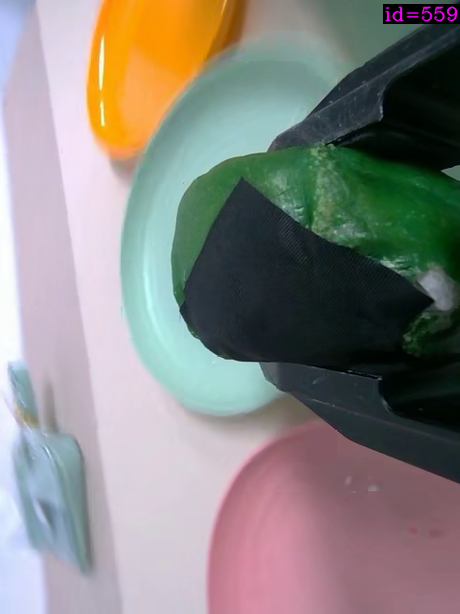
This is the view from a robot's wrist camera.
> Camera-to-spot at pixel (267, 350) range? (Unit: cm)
6.9 cm
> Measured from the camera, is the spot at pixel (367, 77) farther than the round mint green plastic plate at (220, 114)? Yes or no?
No
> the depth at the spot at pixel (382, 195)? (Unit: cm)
5.9 cm
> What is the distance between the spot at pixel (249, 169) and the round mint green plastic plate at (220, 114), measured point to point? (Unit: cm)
19.0 cm
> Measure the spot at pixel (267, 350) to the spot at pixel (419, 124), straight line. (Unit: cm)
4.5 cm
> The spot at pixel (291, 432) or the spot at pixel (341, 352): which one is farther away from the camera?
The spot at pixel (291, 432)
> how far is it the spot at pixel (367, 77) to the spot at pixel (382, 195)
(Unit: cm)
2.1 cm
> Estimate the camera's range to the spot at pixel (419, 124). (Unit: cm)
6.1 cm
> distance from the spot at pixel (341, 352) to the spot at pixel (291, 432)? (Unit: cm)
11.0 cm
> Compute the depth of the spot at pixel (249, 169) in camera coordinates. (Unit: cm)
6.5 cm
